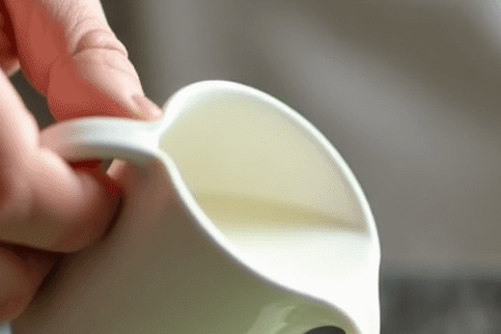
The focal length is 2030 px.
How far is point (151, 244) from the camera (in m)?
0.477
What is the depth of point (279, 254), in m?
0.506
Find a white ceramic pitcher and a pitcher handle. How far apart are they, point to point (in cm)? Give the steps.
White ceramic pitcher: at (198, 263), depth ≈ 47.4 cm
Pitcher handle: at (104, 140), depth ≈ 46.3 cm
Difference across the image ≈ 3.4 cm
Depth difference = 47.4 - 46.3 = 1.1 cm
Distance = √(difference across the image² + depth difference²) = √(3.4² + 1.1²) = 3.6 cm
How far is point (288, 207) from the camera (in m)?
0.523
